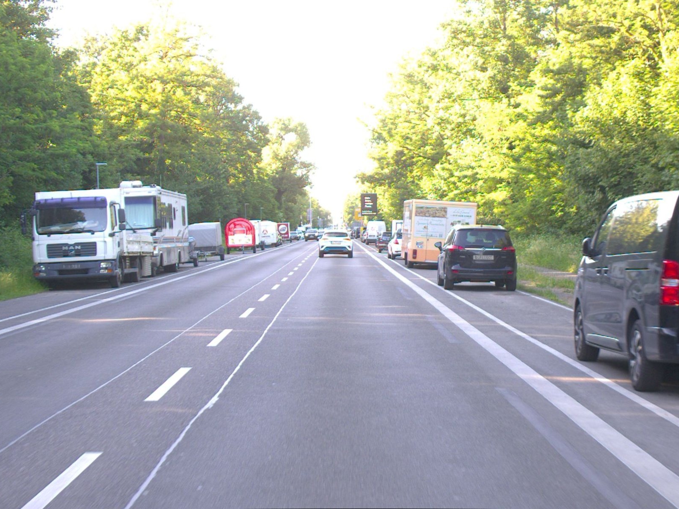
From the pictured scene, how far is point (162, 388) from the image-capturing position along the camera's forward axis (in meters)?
13.8

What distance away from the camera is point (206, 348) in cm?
1835

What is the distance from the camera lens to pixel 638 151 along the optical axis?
153 ft

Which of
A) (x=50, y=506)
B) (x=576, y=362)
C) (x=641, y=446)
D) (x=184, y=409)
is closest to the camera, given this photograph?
(x=50, y=506)

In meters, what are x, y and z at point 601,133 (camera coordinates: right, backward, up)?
(9.07, -50.27, 4.17)

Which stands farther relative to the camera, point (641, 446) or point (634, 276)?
point (634, 276)

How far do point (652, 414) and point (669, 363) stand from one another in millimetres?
877

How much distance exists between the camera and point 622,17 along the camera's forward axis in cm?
5391

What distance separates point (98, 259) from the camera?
40.3m

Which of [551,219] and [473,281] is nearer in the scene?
[473,281]

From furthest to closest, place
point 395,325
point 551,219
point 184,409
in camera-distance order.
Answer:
point 551,219
point 395,325
point 184,409

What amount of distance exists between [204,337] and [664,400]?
832 centimetres

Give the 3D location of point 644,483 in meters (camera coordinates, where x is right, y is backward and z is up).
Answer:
(1.87, -8.91, -1.40)

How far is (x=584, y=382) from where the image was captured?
14677 mm

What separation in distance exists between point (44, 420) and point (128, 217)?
99.5ft

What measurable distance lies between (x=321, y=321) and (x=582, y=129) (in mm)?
31937

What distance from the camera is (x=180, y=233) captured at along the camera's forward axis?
53.4 meters

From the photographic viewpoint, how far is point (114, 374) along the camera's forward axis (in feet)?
50.2

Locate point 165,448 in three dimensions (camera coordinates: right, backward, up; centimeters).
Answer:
(-121, -1008, -133)

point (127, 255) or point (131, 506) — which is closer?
point (131, 506)

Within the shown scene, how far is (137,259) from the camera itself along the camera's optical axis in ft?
140

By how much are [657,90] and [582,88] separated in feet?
29.3

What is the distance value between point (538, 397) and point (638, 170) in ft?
120
